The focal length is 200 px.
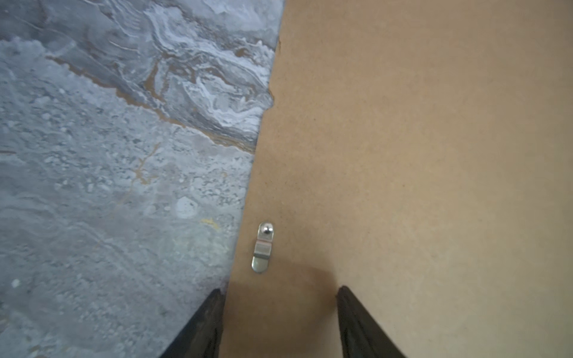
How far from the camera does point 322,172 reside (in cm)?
10.4

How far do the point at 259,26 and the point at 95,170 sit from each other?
0.110 meters

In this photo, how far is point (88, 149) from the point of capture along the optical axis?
9.7cm

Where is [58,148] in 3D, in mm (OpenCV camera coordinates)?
(-106, -16, 95)

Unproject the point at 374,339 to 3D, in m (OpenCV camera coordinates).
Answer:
(0.030, 0.046, 0.064)

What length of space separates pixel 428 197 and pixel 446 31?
95 millimetres

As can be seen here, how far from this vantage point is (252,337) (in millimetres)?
95

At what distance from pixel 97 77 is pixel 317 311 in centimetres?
15.3

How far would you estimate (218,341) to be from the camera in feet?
0.277

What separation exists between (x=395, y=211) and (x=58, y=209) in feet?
0.539

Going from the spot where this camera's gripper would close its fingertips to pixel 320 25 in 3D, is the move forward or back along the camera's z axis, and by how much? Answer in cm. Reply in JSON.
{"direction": "forward", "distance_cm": 1.8}

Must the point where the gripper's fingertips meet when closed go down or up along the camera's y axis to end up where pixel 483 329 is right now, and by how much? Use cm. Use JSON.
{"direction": "down", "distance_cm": 2.1}

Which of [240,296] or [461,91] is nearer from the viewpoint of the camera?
[240,296]

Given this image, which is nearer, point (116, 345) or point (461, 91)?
point (116, 345)

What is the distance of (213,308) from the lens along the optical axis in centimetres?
8.0

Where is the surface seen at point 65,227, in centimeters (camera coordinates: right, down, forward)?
(-10.0, 1.9, 9.3)

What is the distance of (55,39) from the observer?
9.9 cm

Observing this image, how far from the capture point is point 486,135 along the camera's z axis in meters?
0.116

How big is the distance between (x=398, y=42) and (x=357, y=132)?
0.058m

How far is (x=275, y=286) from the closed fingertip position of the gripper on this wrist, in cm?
0.6

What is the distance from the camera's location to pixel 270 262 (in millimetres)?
97

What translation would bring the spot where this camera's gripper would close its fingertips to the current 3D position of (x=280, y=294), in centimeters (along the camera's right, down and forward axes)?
(0.0, -0.1, 0.3)

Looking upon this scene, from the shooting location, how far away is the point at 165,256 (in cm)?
9.7

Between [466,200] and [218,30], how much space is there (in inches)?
6.37
